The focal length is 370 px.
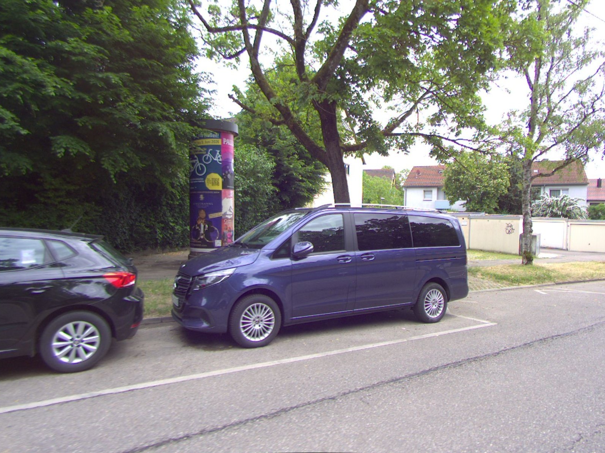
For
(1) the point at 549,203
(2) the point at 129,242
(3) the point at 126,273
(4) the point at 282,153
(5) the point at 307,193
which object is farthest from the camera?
(1) the point at 549,203

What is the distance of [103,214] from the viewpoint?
36.8 ft

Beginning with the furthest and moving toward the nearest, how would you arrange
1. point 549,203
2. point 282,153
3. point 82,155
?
point 549,203 → point 282,153 → point 82,155

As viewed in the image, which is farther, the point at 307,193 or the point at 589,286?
the point at 307,193

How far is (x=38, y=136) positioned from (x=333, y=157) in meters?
6.92

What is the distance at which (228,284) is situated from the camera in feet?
15.5

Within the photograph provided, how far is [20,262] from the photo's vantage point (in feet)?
12.7

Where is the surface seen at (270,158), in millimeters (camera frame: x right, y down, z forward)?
(-1755, -3621, 20778)

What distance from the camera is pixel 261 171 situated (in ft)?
57.5

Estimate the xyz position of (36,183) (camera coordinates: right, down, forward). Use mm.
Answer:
(-7002, -1092, 10142)

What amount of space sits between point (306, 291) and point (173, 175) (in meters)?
7.53

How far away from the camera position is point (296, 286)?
5126mm

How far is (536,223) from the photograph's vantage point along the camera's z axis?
30.6 m

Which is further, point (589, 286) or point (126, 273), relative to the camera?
point (589, 286)

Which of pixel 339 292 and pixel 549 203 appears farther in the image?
pixel 549 203

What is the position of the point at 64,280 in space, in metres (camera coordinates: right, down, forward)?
(-2.46, 0.54, 3.96)

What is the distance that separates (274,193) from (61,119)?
14.2 m

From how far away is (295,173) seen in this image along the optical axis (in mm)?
19959

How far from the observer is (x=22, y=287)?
3747 mm

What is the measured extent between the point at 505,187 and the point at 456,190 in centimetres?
640

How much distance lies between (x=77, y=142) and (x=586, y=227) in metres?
34.3

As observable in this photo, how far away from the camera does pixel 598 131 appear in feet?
39.9

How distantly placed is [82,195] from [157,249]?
3.23 meters
